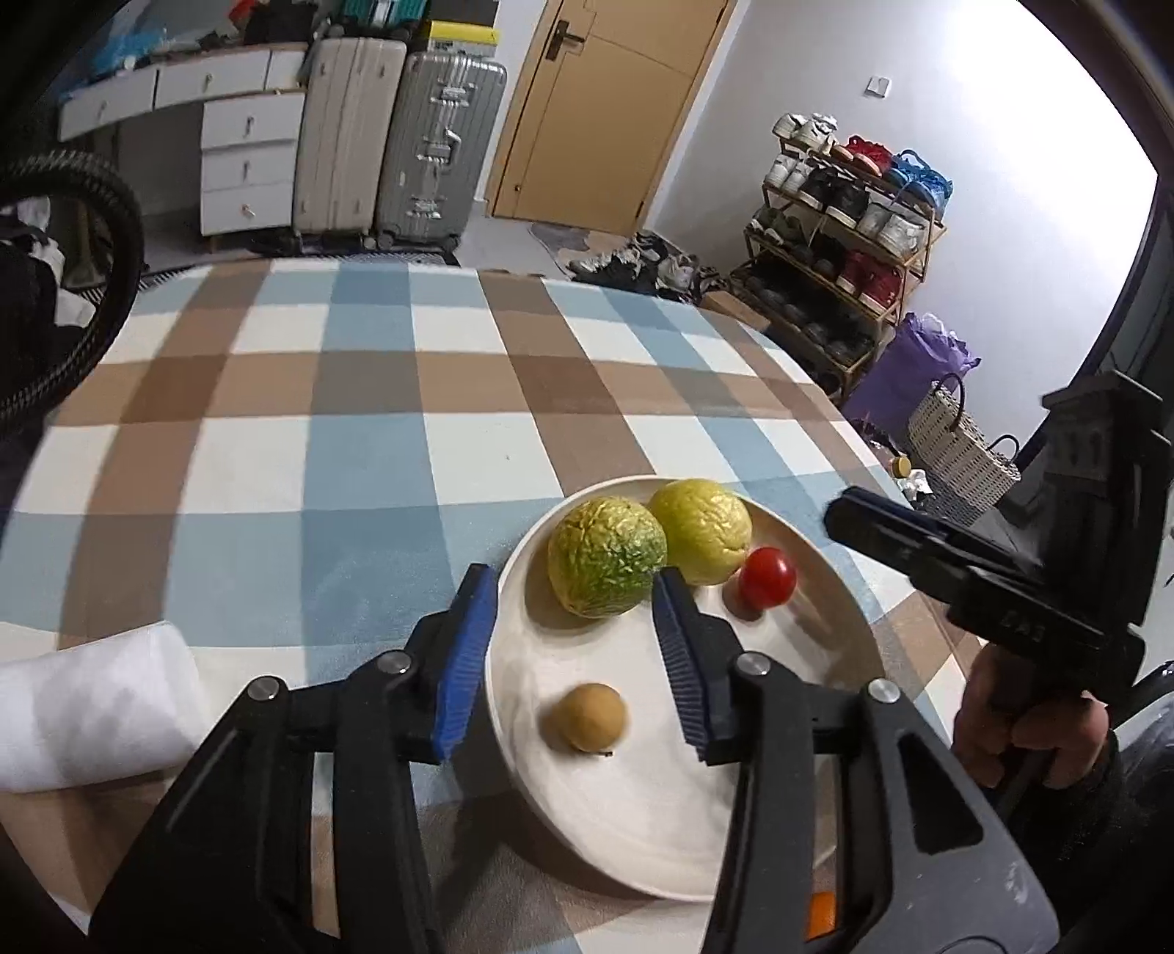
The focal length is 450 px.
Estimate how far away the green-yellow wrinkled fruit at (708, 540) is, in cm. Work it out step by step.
Physical size ≈ 4.9 cm
Edge pixels: (687, 479), (723, 581)
Size in the image = sqrt((723 - 687)^2 + (581 - 479)^2) = 108 px
Depth = focal length * physical size / size in the image = 450 * 4.9 / 108 = 20.4 cm
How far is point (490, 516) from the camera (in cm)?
21.1
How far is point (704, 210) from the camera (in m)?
2.147
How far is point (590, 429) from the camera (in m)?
0.281
